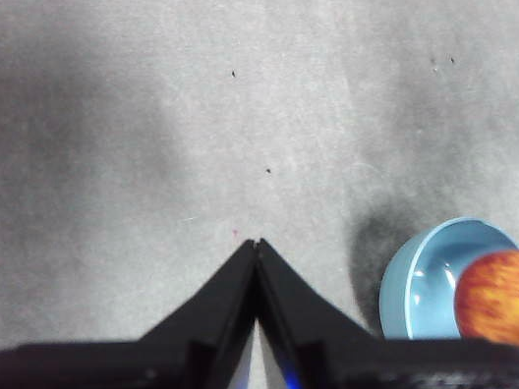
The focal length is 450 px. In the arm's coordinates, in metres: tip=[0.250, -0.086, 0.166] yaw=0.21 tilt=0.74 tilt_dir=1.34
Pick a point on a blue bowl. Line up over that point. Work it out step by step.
Blue bowl: pixel (436, 258)
Spot straight below the gripper: (159, 288)
Gap right in the image ≈ 0.204 m
Gap up in the image ≈ 0.023 m
Image right, in the arm's axes = (cos(yaw), sin(yaw)) = (cos(0.21), sin(0.21)) = (0.978, 0.208)
Image up, in the arm's axes = (-sin(yaw), cos(yaw)) = (-0.208, 0.978)
Move = gap right × image right + gap up × image up = 0.204 × (0.978, 0.208) + 0.023 × (-0.208, 0.978) = (0.195, 0.065) m
Target = tip + move = (0.250, -0.086) + (0.195, 0.065) = (0.445, -0.021) m
Distance to move = √(0.195² + 0.065²) = 0.206 m
Lined up before the move (within 0.02 m)? 0.206 ≥ 0.02, so no
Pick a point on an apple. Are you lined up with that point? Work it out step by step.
Apple: pixel (508, 293)
Spot straight below the gripper: (159, 288)
Gap right in the image ≈ 0.155 m
Gap up in the image ≈ -0.005 m
Image right, in the arm's axes = (cos(yaw), sin(yaw)) = (cos(0.21), sin(0.21)) = (0.978, 0.208)
Image up, in the arm's axes = (-sin(yaw), cos(yaw)) = (-0.208, 0.978)
Move = gap right × image right + gap up × image up = 0.155 × (0.978, 0.208) + (-0.005) × (-0.208, 0.978) = (0.153, 0.027) m
Target = tip + move = (0.250, -0.086) + (0.153, 0.027) = (0.403, -0.059) m
Distance to move = √(0.153² + 0.027²) = 0.155 m
Lined up (within 0.02 m)? 0.155 ≥ 0.02, so no
